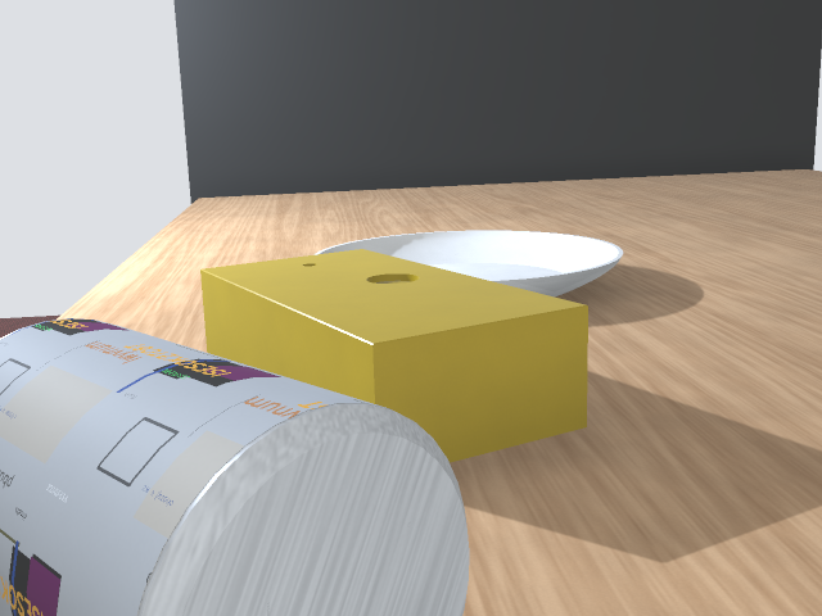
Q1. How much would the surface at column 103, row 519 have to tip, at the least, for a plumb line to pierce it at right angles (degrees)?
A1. 55°.

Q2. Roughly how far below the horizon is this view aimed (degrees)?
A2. 13°.

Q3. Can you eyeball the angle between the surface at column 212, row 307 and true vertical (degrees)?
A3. 0°.

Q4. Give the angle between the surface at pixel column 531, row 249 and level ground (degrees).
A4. 33°.

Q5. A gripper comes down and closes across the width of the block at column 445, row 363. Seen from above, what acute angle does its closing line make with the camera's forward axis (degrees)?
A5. 59°.

